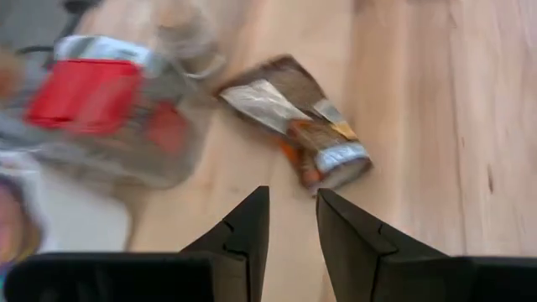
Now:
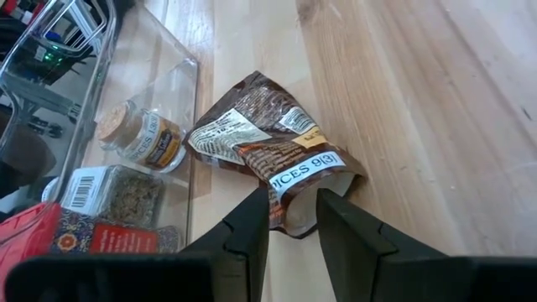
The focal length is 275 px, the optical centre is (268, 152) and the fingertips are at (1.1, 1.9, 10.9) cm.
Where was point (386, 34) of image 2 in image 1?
[409, 56]
